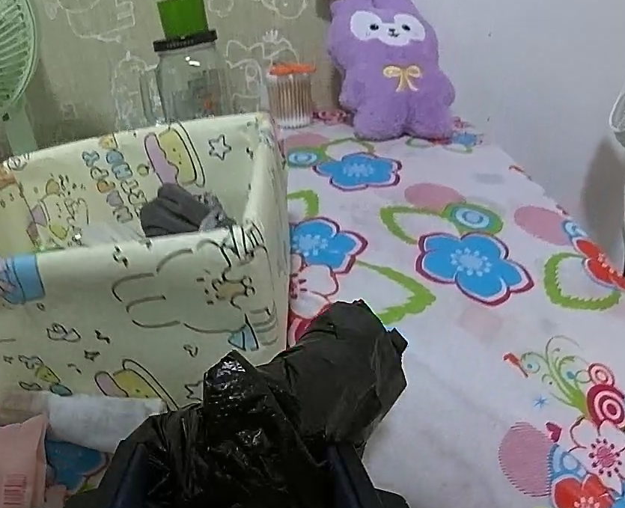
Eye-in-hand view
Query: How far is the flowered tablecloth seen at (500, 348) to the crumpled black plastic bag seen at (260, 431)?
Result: 17.9 centimetres
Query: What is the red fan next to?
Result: The fan is actually pale green, and it stands by the wall behind the storage box.
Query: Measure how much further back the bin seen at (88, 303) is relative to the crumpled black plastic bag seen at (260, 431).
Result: 6.1 centimetres
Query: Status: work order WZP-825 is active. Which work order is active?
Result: The active work order is WZP-825.
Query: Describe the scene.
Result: A surface with a colourful floral cover holds a pale yellow storage box, a plush toy, a glass jar and a container of cotton swabs. A crumpled black plastic bag is in the foreground, and part of a green fan shows at the left. The wall behind is partly patterned and partly plain.
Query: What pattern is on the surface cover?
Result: It has large, colourful flowers with leaves and circles on a white background.
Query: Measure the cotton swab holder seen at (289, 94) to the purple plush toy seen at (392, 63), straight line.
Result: 13.5 centimetres
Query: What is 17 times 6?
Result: 17 times 6 is 102.
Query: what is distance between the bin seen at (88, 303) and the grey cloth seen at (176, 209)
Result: 11.6 centimetres
